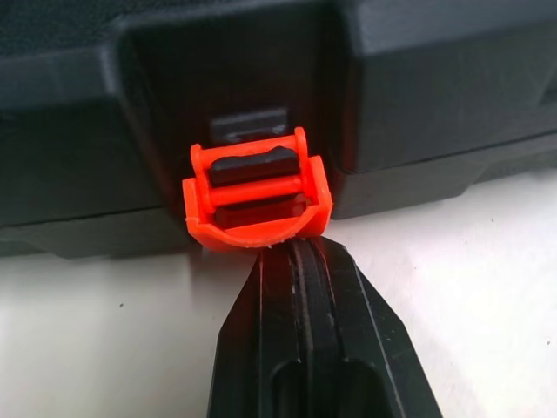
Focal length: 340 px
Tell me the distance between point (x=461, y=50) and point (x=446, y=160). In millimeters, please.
As the crow flies, point (x=461, y=50) to point (x=446, y=160) is 27 millimeters.
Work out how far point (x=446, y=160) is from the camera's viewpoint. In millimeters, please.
From where the picture was taken, point (x=446, y=160) is about 74 millimeters away.
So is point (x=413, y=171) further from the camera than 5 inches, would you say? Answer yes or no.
No
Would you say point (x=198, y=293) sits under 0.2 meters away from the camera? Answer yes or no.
Yes
